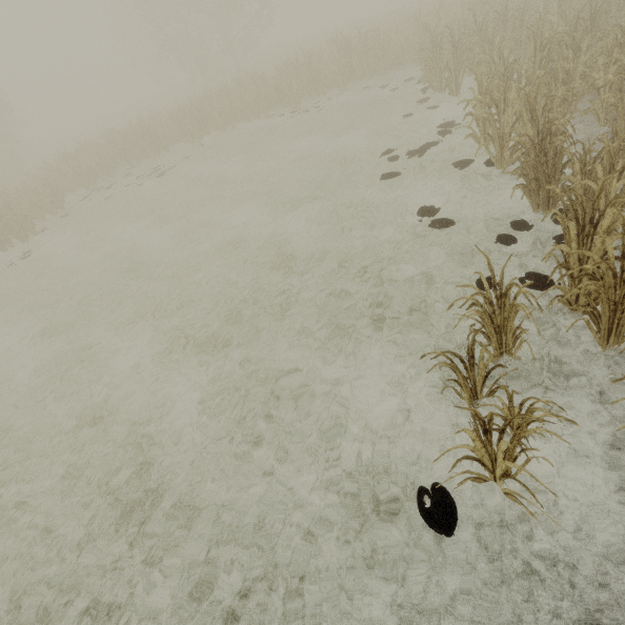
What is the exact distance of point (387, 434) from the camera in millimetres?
4470

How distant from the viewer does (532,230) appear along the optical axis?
5.98m

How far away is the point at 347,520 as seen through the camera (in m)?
3.91

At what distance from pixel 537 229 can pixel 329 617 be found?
20.9 ft

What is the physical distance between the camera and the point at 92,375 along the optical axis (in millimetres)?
7424

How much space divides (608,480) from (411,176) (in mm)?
7792

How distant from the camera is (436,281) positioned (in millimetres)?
6083

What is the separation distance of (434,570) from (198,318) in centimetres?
629

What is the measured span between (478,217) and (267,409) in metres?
5.55

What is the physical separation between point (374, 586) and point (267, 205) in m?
9.77

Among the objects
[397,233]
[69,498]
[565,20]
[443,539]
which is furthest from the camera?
[565,20]

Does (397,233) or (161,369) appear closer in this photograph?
(161,369)

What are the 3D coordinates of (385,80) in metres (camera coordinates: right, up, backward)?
(3.39, 10.82, -15.90)

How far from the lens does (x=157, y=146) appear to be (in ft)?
64.6

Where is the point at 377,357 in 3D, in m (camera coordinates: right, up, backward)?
(1.02, -0.72, -5.39)

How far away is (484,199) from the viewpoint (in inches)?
284

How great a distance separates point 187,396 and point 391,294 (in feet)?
13.8

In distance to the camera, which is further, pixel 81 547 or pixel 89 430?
pixel 89 430

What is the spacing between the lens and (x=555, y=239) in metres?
5.36

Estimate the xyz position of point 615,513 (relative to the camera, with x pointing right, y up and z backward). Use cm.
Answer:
(274, -183, -309)

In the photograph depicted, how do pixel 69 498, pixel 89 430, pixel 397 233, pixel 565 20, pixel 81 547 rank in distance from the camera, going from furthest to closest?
1. pixel 565 20
2. pixel 397 233
3. pixel 89 430
4. pixel 69 498
5. pixel 81 547

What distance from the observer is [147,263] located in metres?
10.5

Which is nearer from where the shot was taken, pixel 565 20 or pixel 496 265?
pixel 496 265
